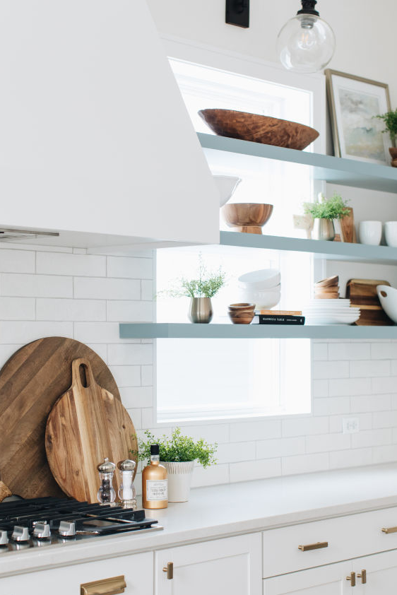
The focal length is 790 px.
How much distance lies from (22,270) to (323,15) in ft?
6.12

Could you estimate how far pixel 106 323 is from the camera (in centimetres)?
283

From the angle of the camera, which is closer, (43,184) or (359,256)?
(43,184)

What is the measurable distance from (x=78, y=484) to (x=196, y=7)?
73.1 inches

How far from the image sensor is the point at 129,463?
2.52 m

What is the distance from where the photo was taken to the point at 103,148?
84.2 inches

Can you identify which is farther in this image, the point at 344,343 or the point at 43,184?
the point at 344,343

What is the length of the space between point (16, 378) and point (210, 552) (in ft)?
2.70

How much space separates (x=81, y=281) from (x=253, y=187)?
102 cm

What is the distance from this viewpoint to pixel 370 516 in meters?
2.82

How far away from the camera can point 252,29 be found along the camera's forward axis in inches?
129

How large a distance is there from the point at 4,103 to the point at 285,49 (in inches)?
37.8

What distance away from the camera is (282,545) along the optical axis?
2.54 m

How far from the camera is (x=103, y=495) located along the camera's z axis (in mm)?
2500

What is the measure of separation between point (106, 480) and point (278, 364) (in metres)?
1.22

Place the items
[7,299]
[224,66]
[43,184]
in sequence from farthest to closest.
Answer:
[224,66]
[7,299]
[43,184]

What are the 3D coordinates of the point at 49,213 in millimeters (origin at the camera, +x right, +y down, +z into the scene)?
(-383, -216, 2028)

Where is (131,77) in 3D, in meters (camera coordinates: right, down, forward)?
(-0.19, -0.62, 2.22)

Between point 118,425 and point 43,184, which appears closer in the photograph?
point 43,184

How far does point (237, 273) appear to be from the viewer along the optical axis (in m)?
3.38

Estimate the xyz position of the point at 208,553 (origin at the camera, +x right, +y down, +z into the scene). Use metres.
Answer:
(0.03, 0.76, 2.36)

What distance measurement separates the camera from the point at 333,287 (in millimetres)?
3306

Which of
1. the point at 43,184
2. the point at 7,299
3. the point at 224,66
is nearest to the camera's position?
the point at 43,184
